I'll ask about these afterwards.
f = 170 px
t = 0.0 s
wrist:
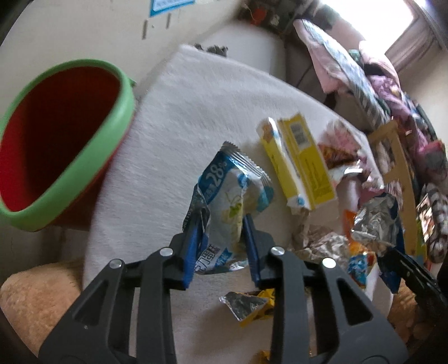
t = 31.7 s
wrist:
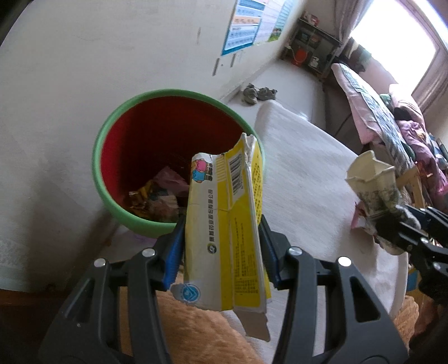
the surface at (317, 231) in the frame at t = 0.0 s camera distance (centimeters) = 18
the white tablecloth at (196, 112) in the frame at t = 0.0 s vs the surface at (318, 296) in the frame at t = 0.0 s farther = white tablecloth at (196, 112) in the frame at t = 0.0 s
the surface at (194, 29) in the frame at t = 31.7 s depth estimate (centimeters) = 34
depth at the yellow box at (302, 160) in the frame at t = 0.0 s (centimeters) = 18
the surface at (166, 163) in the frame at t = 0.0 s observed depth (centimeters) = 17
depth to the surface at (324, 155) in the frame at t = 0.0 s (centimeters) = 21
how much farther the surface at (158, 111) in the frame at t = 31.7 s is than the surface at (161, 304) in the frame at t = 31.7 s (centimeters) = 17
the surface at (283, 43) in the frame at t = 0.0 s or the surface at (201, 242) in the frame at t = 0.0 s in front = surface at (201, 242) in the frame at t = 0.0 s
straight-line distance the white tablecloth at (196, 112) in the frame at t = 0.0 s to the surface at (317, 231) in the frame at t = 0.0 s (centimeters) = 21
